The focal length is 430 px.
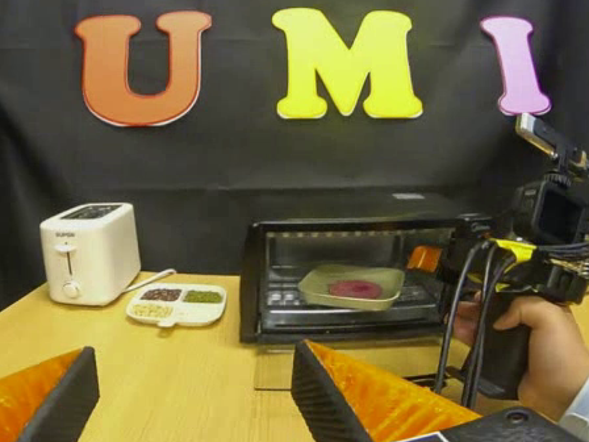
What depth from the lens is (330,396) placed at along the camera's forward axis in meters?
0.115

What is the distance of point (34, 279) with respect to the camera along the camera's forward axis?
0.860 meters

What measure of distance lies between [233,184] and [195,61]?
318 millimetres

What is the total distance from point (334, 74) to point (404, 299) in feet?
1.866

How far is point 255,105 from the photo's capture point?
0.855 meters

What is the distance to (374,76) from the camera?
2.888 feet

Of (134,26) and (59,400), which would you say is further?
(134,26)

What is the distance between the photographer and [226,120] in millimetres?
851

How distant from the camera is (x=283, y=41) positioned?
33.31 inches

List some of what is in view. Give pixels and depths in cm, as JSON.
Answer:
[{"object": "toaster", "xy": [87, 254], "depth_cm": 58.8}]

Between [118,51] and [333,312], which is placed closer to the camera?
[333,312]

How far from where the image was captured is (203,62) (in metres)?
0.830

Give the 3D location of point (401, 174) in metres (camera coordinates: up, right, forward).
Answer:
(0.111, 0.241, 0.910)

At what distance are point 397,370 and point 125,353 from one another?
1.131 feet

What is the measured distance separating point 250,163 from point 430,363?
1.895 feet

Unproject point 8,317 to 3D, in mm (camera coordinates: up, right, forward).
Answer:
(-193, -439, 540)

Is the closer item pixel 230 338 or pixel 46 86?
pixel 230 338

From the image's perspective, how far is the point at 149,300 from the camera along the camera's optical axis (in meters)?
0.630
